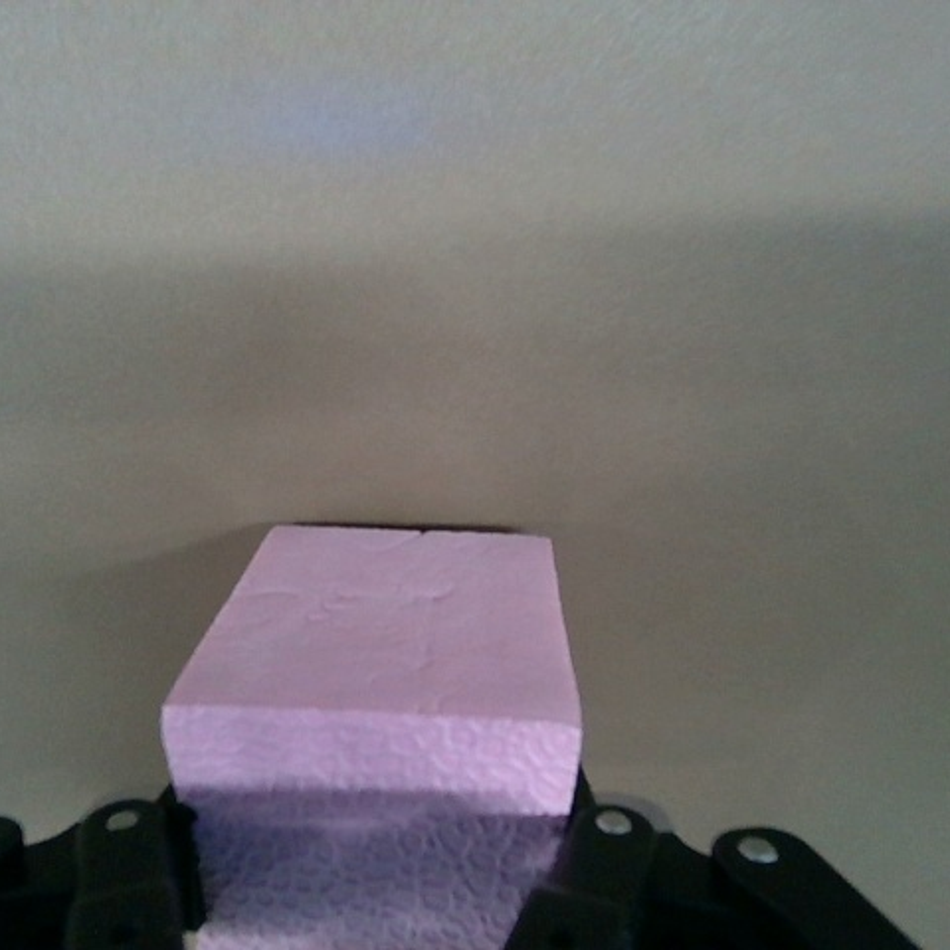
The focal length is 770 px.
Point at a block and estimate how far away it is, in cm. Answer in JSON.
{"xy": [371, 717], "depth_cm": 10.4}
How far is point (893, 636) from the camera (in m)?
0.186
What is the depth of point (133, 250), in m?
0.141
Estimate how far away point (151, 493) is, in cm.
16.2
